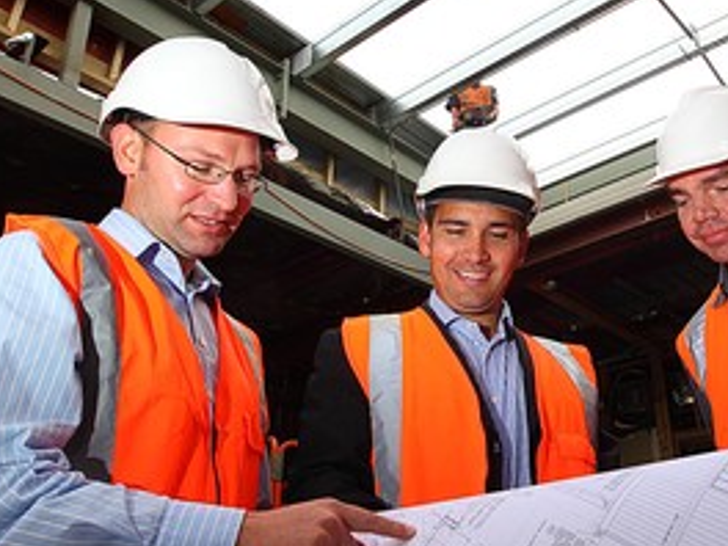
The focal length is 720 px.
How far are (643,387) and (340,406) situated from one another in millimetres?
5283

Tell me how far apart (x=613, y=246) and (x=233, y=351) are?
3232mm

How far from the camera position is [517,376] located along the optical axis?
5.83 ft

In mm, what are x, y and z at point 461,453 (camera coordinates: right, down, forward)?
(225, 399, 1547)

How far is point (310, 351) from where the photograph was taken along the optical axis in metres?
5.30

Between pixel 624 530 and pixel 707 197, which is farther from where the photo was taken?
pixel 707 197

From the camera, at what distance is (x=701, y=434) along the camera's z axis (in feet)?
21.5

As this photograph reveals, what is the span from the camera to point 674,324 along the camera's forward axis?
5511 millimetres

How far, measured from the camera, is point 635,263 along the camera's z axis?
468cm

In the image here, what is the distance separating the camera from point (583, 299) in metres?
5.01

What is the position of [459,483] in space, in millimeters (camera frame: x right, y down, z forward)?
(213, 454, 1510)

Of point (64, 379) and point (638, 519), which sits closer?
point (638, 519)

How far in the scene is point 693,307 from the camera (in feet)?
17.3

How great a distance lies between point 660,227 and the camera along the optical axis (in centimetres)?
390

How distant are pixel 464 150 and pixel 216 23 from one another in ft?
11.5

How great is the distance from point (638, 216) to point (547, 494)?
3.33 metres

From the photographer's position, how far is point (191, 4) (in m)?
4.88

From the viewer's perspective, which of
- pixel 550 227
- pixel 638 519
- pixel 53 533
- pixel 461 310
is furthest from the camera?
pixel 550 227

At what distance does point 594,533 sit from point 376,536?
1.22 ft

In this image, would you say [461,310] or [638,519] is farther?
[461,310]

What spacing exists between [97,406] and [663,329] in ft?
17.6

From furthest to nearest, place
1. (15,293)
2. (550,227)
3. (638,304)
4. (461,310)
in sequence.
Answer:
1. (638,304)
2. (550,227)
3. (461,310)
4. (15,293)

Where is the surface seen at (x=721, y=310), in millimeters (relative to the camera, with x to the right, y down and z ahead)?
(925, 97, 1718)
